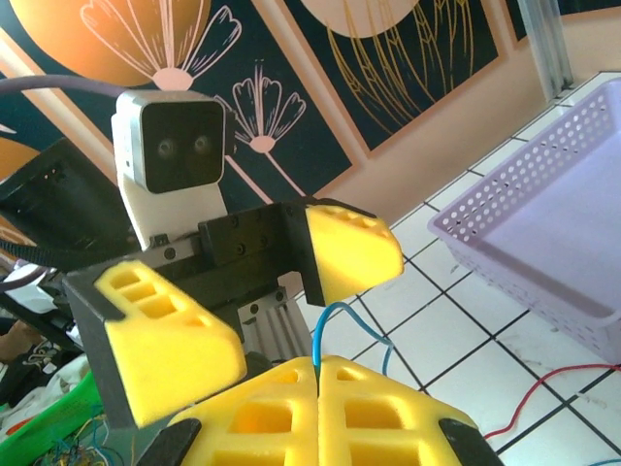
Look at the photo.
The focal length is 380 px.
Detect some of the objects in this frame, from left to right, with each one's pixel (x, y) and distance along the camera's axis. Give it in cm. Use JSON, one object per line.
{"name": "green plastic tray", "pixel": [56, 422], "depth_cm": 72.8}
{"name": "purple plastic basket", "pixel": [542, 227], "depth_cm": 50.9}

